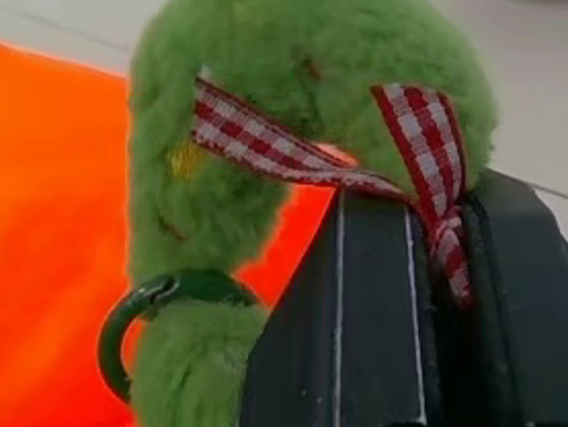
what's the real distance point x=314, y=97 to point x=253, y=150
0.010 m.
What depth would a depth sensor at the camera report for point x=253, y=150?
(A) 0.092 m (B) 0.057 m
A
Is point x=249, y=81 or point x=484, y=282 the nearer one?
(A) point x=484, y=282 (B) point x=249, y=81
A
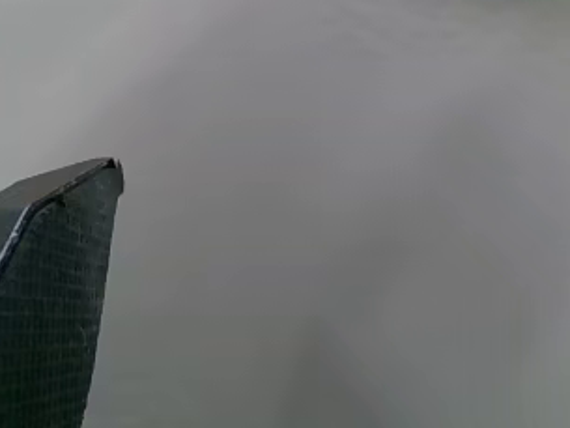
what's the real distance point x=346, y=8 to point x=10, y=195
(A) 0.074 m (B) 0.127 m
B
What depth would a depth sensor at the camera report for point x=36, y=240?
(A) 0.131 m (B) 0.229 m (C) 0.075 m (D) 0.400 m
C
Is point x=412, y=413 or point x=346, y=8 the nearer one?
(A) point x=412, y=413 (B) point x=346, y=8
A
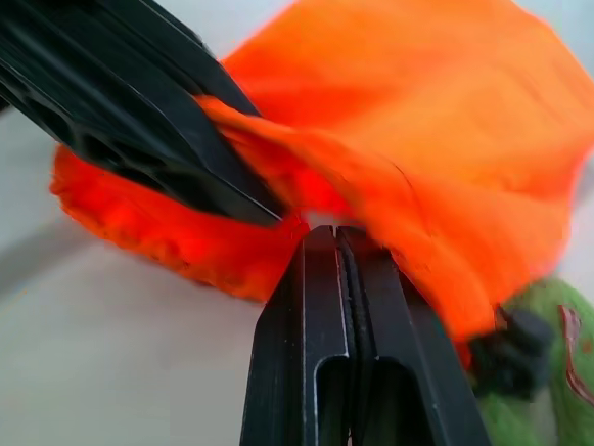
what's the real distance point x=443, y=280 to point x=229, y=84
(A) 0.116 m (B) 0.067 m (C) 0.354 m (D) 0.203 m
B
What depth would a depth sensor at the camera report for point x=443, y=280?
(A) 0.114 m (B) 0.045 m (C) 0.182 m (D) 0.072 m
D
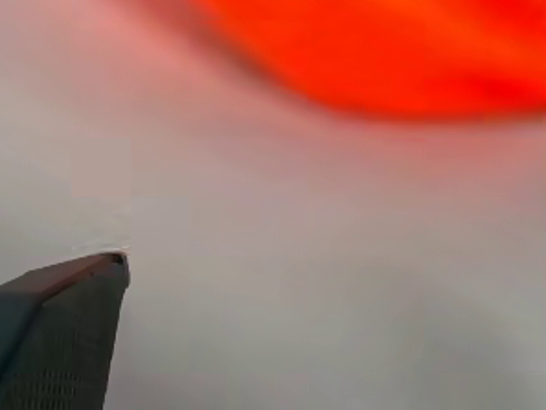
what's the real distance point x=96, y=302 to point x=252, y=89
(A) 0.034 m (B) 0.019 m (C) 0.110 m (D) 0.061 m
C
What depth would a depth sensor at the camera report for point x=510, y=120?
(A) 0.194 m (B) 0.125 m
A
